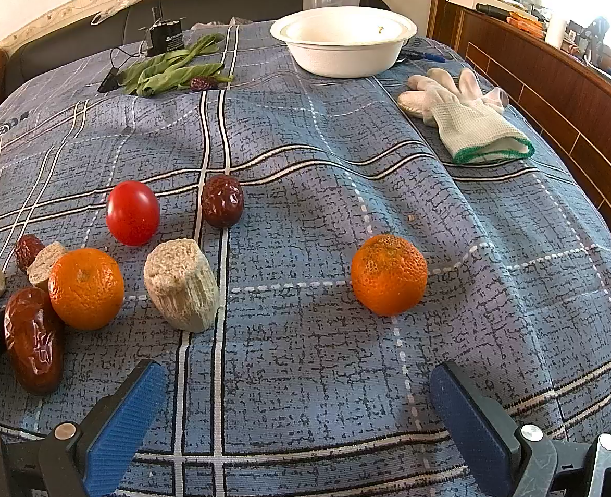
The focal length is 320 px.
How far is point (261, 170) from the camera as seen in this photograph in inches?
7.17

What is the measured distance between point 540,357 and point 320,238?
0.11 meters

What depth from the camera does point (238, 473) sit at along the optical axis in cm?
8.4

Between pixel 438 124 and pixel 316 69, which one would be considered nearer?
pixel 438 124

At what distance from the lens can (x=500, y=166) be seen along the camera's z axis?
7.73 inches

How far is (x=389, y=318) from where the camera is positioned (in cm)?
12.3

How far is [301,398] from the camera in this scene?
0.336ft

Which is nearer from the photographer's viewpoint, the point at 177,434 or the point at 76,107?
the point at 177,434

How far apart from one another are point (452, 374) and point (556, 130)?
59.7 centimetres

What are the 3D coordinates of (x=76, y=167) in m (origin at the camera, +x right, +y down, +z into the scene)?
(-0.177, -0.066, 0.197)

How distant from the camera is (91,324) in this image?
0.11 m

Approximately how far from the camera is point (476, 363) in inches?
4.04

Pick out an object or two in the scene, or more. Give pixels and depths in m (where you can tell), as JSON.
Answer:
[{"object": "tomato", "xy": [133, 212], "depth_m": 0.133}, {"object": "orange", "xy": [389, 274], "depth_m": 0.111}, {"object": "white bowl", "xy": [343, 41]}]

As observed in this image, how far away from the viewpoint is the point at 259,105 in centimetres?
21.7

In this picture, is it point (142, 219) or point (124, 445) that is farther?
point (142, 219)

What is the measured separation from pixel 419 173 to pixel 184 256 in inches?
5.04

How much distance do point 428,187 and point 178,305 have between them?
0.13 m

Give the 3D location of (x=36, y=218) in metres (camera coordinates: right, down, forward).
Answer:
(-0.188, -0.025, 0.166)
